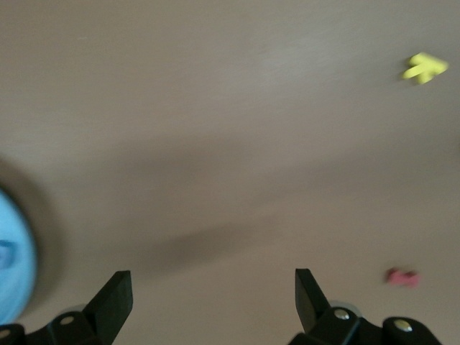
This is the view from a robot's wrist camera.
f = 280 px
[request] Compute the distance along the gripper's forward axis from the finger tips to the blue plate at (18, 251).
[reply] 11 cm
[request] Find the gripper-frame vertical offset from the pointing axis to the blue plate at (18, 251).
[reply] 3 cm down
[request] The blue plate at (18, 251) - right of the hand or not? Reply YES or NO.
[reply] NO
